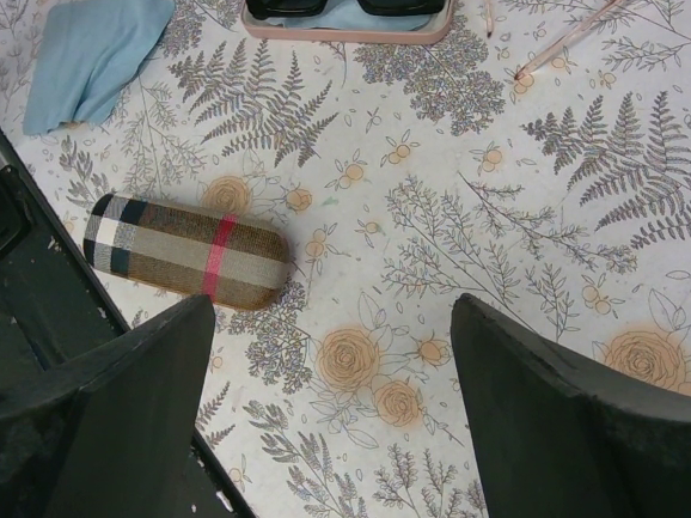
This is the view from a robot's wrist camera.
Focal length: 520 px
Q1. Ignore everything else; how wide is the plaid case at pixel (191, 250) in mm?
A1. 56

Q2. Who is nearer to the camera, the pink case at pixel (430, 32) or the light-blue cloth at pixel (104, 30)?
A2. pink case

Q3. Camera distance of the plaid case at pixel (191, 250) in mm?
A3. 338

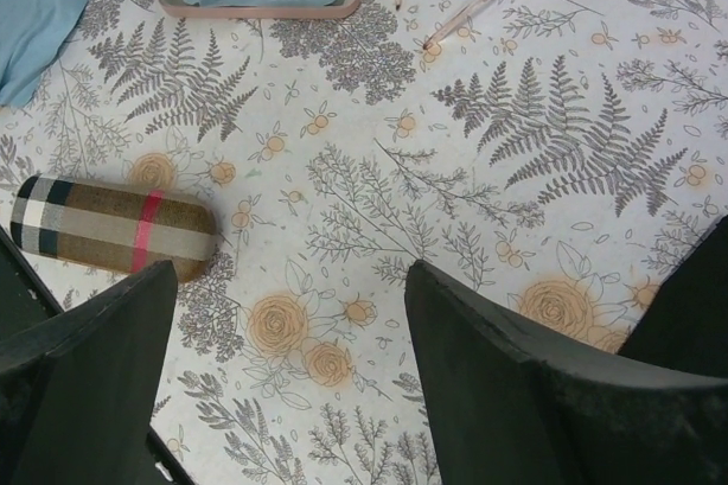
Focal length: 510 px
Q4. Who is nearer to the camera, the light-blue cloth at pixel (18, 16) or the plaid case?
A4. plaid case

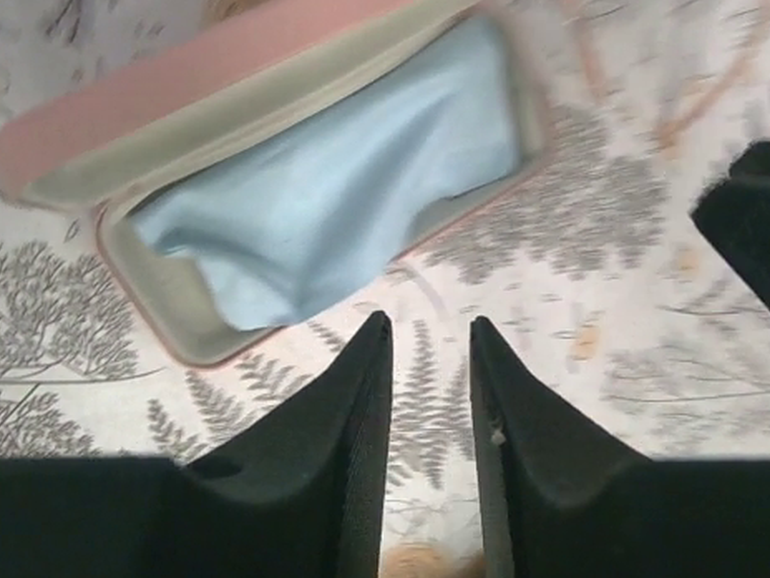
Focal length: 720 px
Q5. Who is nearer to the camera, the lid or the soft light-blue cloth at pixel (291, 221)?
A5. lid

